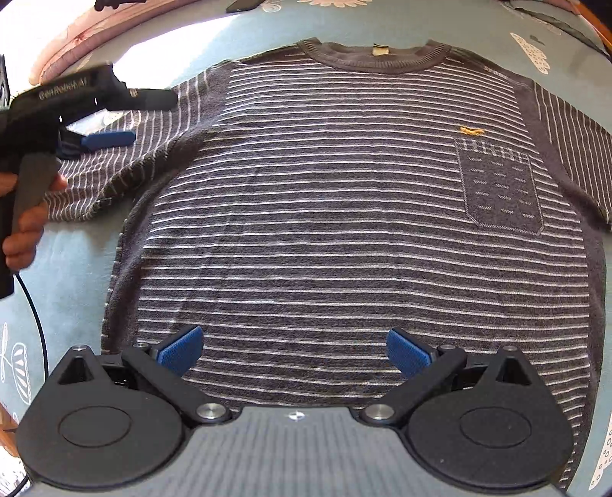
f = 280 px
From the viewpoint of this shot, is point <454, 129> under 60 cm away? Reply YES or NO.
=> YES.
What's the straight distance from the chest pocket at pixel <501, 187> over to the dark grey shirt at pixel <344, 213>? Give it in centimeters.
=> 16.2 cm.
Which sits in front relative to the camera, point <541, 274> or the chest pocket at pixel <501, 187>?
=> Point <541, 274>.
